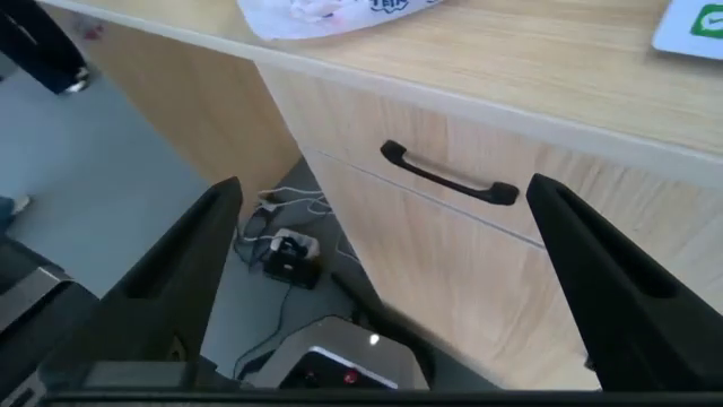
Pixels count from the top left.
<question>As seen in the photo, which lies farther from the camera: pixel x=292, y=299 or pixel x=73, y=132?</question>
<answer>pixel x=73, y=132</answer>
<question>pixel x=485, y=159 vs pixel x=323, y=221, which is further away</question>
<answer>pixel x=323, y=221</answer>
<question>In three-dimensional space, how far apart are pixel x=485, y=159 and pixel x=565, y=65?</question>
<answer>87 mm</answer>
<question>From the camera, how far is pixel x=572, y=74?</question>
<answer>253 mm</answer>
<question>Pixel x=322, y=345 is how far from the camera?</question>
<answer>911 mm</answer>
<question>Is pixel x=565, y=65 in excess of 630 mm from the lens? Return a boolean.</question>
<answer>false</answer>
